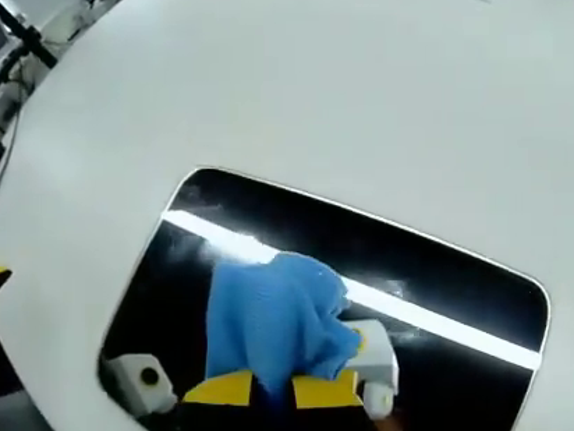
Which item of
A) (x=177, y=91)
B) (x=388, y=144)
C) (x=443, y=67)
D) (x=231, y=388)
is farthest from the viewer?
(x=177, y=91)

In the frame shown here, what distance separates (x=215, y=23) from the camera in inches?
11.15

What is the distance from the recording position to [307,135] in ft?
0.605

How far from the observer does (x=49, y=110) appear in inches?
12.86

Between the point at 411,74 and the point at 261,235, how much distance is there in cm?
16.5

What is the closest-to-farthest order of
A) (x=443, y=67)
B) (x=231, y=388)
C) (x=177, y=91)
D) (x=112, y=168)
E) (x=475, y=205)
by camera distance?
(x=231, y=388)
(x=475, y=205)
(x=443, y=67)
(x=112, y=168)
(x=177, y=91)

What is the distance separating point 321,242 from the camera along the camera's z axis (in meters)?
0.148

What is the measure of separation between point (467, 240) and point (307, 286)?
0.094 m

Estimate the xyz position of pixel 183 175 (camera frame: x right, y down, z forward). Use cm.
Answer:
(-7.1, -2.9, 19.4)

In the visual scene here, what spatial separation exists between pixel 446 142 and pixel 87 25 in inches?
175.86

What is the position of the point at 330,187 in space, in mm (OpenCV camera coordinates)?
(25, -16, 166)

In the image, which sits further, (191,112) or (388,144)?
(191,112)

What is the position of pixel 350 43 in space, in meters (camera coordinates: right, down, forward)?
(0.057, -0.147, 0.218)

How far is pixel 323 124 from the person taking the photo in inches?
7.32

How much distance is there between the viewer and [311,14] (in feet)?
0.823

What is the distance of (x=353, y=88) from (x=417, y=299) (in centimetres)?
14.7

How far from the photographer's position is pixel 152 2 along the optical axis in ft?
1.323

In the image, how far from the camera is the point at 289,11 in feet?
0.855

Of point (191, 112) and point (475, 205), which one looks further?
point (191, 112)

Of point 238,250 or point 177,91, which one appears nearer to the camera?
point 238,250

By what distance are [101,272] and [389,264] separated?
187 millimetres

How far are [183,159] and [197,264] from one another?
83 millimetres

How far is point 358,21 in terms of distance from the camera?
0.232 m
